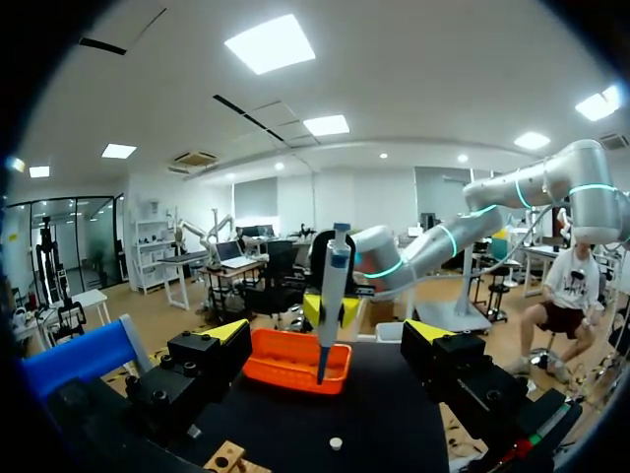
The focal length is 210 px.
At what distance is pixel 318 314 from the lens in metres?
0.218

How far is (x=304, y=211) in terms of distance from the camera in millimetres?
5482

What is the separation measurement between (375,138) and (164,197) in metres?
4.789

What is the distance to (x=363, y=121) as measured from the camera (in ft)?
8.718

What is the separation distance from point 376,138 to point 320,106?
1437mm

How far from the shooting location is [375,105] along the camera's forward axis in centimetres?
216.3

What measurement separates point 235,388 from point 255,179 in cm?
612.9

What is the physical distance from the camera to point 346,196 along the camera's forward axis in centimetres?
510.4

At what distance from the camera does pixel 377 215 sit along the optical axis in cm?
497.2

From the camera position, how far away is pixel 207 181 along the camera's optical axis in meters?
4.976

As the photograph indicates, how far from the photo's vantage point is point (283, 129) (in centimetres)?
281.1

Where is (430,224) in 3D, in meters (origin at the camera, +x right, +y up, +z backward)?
(2.537, 0.532, -4.529)

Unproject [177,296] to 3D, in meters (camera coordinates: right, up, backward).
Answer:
(-2.676, -0.905, -3.053)

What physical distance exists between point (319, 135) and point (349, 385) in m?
3.414

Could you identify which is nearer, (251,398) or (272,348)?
(251,398)

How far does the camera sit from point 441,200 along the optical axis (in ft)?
15.091

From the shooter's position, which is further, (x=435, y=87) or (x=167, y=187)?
(x=167, y=187)

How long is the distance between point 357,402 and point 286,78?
93.45 inches

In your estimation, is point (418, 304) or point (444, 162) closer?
point (418, 304)

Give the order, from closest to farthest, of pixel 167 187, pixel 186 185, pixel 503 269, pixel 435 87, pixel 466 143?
pixel 435 87 → pixel 503 269 → pixel 466 143 → pixel 167 187 → pixel 186 185

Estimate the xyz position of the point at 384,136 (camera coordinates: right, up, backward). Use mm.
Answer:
(1045, 1917, -3183)

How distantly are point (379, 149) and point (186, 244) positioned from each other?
196.63 inches

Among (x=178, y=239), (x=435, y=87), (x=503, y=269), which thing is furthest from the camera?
(x=178, y=239)
